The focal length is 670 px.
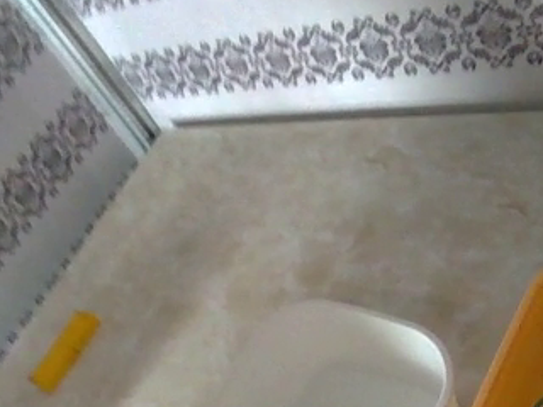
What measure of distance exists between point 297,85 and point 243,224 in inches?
6.89

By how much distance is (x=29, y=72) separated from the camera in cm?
83.7

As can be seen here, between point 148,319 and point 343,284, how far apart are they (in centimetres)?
21.2

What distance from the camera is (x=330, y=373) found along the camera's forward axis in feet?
1.687

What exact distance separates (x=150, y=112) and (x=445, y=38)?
0.451m

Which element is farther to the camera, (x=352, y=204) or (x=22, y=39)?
(x=22, y=39)

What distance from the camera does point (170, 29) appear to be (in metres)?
0.794

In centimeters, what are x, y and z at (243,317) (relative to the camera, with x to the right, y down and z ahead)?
(-2.6, 10.6, 60.7)

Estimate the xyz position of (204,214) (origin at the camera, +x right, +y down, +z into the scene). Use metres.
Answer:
(-0.074, 0.014, 0.745)

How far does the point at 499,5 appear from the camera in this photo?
1.906ft

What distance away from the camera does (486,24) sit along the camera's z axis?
0.601m

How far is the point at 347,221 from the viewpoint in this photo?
632 millimetres

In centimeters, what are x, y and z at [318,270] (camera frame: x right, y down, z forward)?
(4.2, 6.2, 60.6)

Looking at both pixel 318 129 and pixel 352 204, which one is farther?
pixel 318 129

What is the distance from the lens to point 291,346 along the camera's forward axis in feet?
1.650

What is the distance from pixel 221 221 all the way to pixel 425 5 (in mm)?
290

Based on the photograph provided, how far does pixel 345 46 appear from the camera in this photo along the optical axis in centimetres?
69.3

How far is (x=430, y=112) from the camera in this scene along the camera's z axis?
702 mm

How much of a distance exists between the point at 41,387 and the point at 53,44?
0.435 meters

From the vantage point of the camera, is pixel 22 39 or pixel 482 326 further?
pixel 22 39

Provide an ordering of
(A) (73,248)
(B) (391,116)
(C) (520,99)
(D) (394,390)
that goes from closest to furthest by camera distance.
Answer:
(D) (394,390) < (C) (520,99) < (B) (391,116) < (A) (73,248)

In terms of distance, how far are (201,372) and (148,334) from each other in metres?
0.091

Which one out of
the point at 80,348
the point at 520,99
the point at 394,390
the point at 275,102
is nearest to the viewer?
the point at 394,390
